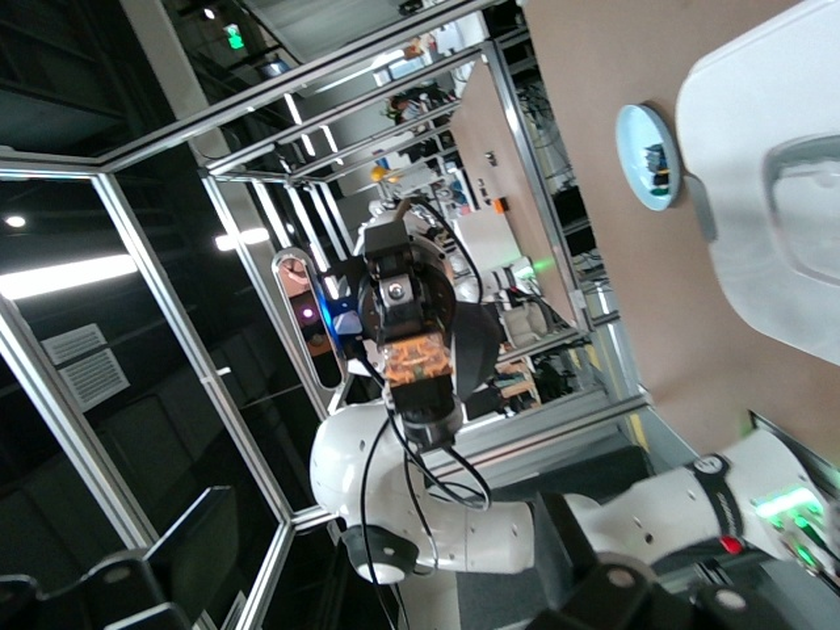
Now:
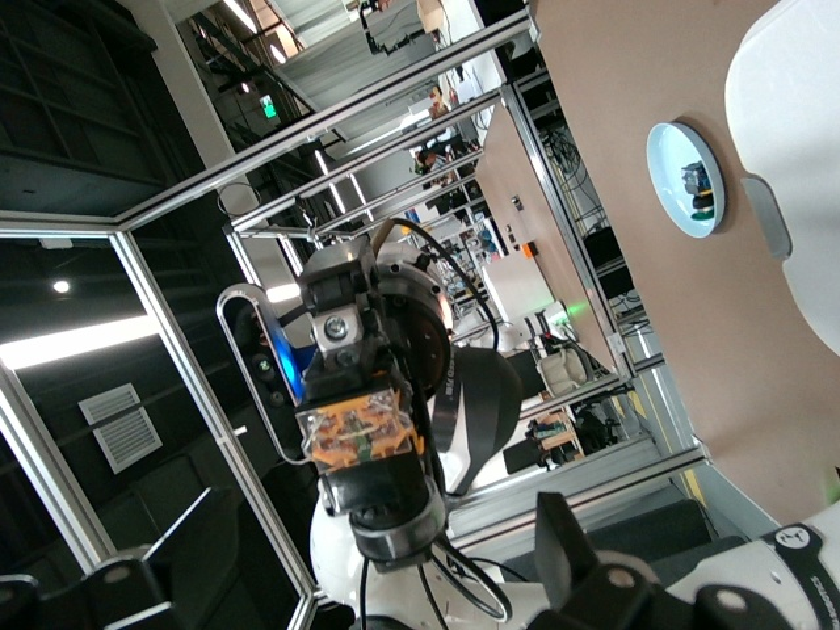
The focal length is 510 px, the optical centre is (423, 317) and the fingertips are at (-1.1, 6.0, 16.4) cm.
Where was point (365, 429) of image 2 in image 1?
[421, 358]
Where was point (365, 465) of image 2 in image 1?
[419, 381]
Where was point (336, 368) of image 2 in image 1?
[398, 317]
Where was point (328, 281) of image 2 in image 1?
[387, 257]
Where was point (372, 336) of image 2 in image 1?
[418, 297]
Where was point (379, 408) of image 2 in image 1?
[431, 345]
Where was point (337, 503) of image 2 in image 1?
[394, 405]
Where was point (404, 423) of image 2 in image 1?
[447, 355]
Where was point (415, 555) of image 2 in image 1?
[443, 442]
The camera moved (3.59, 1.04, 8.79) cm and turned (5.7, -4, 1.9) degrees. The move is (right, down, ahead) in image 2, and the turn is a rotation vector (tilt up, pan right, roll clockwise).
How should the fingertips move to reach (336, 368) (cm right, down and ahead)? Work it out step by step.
Match in image 1: (398, 317)
Lens distortion: small
With the camera's turn undone = (398, 317) rotated by (-5.7, 4, -1.9) degrees = (434, 368)
Parallax in x = 434 - 336 = 98 px
Pixels from centre = 434 - 423 = 11 px
Depth = (focal length * move right - pixels from centre * move ahead) / parallax = (510 * 3.59 - 11 * 8.79) / 98 = (1830.9 - 96.69) / 98 = 1734.21 / 98 = 17.7 cm
Right of the camera = (x - centre x) * depth / focal length = (336 - 423) * 17.7 / 510 = -3.0 cm
Down from the camera = (y - centre y) * depth / focal length = (368 - 317) * 17.7 / 510 = 1.8 cm
From the fingertips = (right, down, depth) - fingertips = (-3.0, 1.8, 17.7) - (-1.1, 6.0, 16.4) = (-1.9, -4.2, 1.3) cm
Would closing now pinch that exact spot? no
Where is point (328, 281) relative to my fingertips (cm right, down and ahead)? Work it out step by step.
Match in image 1: (387, 257)
Lens distortion: small
With the camera's turn undone = (387, 257) rotated by (-5.7, 4, -1.9) degrees = (422, 309)
Parallax in x = 422 - 328 = 94 px
Pixels from centre = 422 - 423 = -1 px
Depth = (focal length * move right - pixels from centre * move ahead) / parallax = (510 * 3.59 - (-1) * 8.79) / 94 = (1830.9 - (-8.79)) / 94 = 1839.69 / 94 = 19.6 cm
Right of the camera = (x - centre x) * depth / focal length = (328 - 423) * 19.6 / 510 = -3.7 cm
Down from the camera = (y - centre y) * depth / focal length = (281 - 317) * 19.6 / 510 = -1.4 cm
From the fingertips = (right, down, depth) - fingertips = (-3.7, -1.4, 19.6) - (-1.1, 6.0, 16.4) = (-2.6, -7.4, 3.2) cm
Would closing now pinch that exact spot? no
